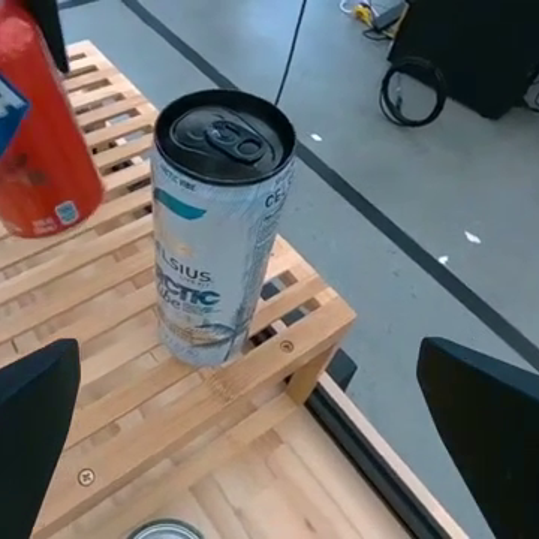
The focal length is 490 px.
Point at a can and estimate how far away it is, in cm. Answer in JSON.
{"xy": [223, 132], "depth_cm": 18.7}
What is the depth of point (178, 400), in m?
0.28
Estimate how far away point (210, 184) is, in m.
0.17
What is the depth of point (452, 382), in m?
0.09
